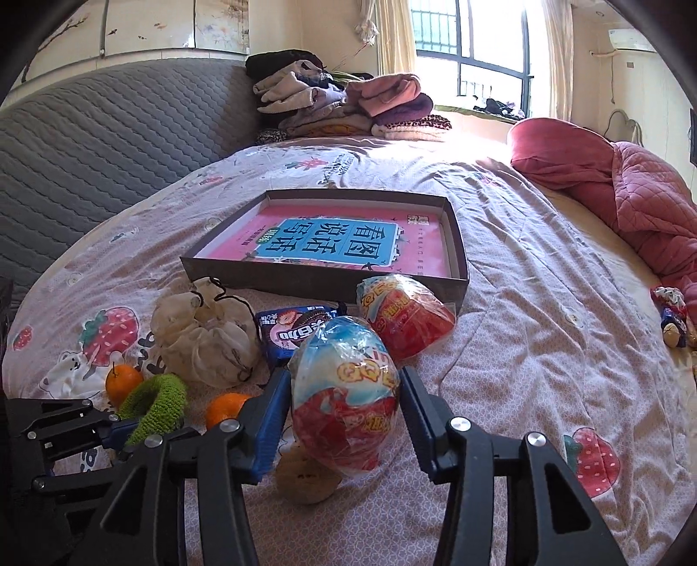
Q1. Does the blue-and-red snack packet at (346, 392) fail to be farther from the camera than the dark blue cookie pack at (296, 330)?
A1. Yes

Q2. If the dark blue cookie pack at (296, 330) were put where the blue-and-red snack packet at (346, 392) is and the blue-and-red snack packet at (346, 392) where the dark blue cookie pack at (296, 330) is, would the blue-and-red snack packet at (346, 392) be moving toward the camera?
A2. No

